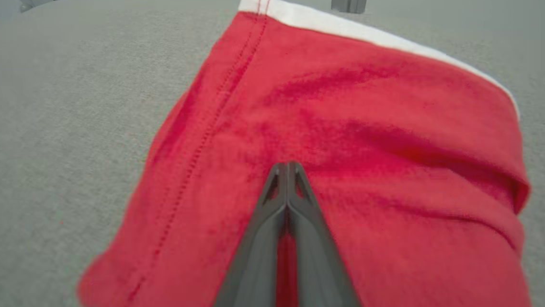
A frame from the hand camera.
Relative to the camera, the point at (408, 69) sits at a depth of 4.2 in.
The point at (454, 178) sits 3.7 in from the camera.
In the real scene, the point at (408, 69) and the point at (69, 212) are separated by 7.6 in, point to point.
The distance from the point at (109, 201) to the point at (454, 178) is 6.7 in.
Relative to the camera, the point at (260, 62) sits at a depth of 4.8 in.
